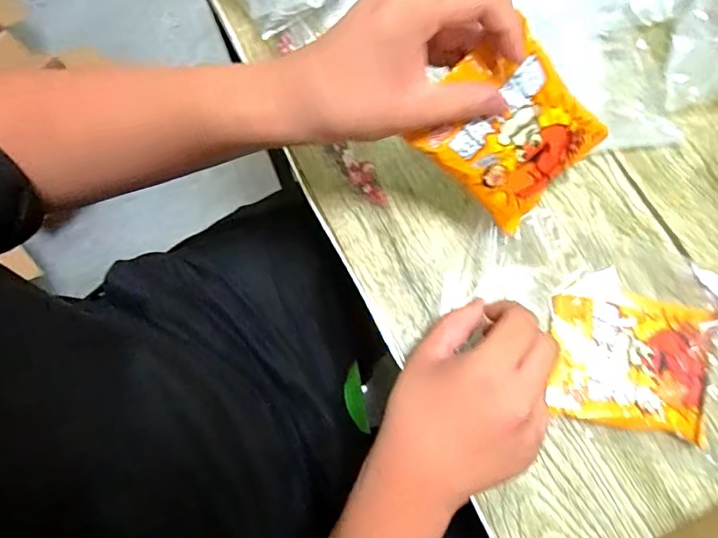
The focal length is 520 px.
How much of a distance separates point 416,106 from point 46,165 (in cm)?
21.5

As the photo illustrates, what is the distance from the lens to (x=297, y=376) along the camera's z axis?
0.479m

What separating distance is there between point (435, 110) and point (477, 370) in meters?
0.144

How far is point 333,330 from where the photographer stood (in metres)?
0.533

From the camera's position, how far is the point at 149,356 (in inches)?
13.15

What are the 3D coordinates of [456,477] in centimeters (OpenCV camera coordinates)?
(5.5, 11.7, 29.7)

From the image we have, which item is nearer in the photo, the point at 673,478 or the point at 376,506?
the point at 376,506

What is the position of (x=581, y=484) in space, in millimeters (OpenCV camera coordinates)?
(148, 142, 348)

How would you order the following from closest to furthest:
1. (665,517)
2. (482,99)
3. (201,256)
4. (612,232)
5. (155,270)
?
(482,99), (665,517), (612,232), (155,270), (201,256)

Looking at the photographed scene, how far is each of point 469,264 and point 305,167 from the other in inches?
5.68

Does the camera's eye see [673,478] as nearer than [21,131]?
No

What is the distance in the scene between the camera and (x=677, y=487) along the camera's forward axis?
1.142ft

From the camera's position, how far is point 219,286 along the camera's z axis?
47.3cm

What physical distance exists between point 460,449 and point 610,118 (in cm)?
28.6

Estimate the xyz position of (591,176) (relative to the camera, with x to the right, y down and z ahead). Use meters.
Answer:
(0.180, -0.072, 0.400)

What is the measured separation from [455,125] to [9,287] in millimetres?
247

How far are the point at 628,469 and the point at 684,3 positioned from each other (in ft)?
1.187

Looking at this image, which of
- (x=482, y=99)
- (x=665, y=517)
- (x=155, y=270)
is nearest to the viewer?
(x=482, y=99)

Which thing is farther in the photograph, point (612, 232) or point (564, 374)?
point (612, 232)

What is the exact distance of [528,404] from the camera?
29.0cm

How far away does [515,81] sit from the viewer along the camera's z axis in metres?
0.296

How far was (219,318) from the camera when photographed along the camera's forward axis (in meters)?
0.467

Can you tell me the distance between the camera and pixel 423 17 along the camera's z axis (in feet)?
0.831
